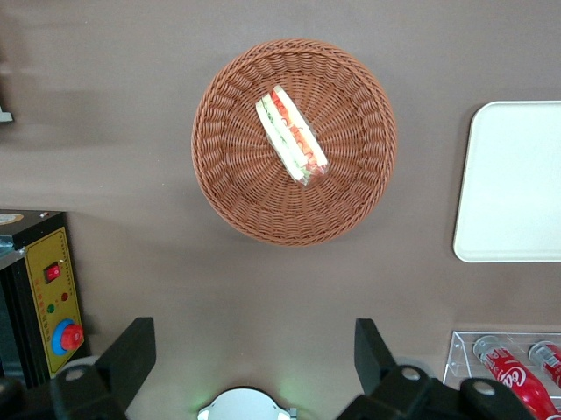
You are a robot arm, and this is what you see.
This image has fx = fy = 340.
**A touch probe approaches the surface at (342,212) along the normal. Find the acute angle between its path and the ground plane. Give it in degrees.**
34

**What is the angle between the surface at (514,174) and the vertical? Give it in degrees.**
90

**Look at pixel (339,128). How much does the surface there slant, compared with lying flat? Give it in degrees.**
7

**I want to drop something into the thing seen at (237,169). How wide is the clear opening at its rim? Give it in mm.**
275

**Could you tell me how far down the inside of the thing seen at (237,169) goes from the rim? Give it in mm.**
47

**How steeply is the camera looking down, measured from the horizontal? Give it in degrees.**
73

